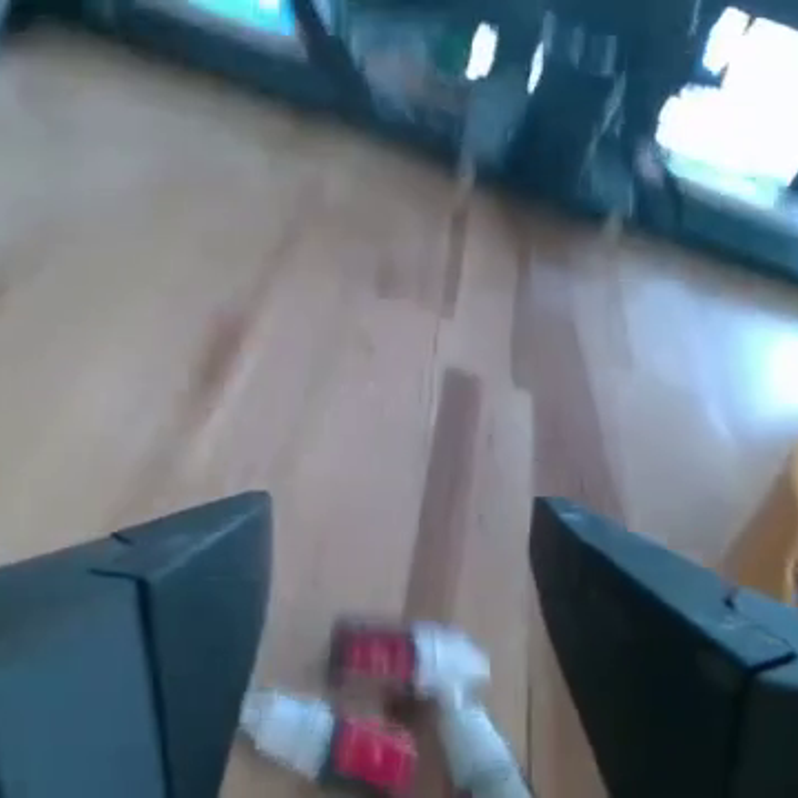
Follow the gripper's pointing line: does it get within 4 cm of the loose bottles at pixel (386, 663)? Return a boolean.
false

How far should the end effector advance along its axis to be level with the loose bottles at pixel (386, 663)? [centimetres] Digits only.
7.2

